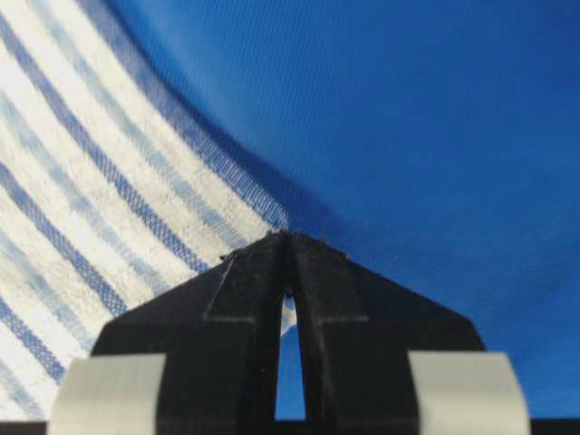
From where the picture was taken, point (548, 101) is about 0.194 metres away.
Point (149, 84) appears at a camera distance of 0.194 metres.
From the look of it, point (387, 128) is 0.194 metres from the camera.
